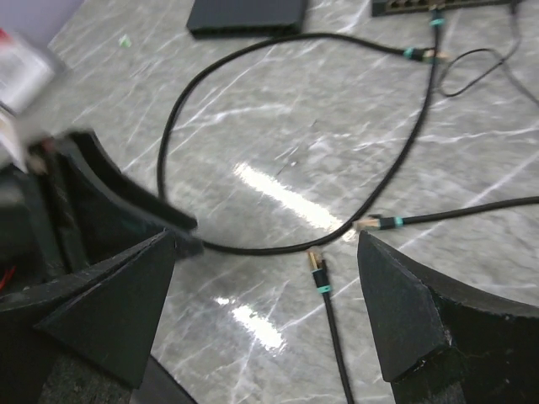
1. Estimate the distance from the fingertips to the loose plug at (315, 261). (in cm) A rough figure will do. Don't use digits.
eighteen centimetres
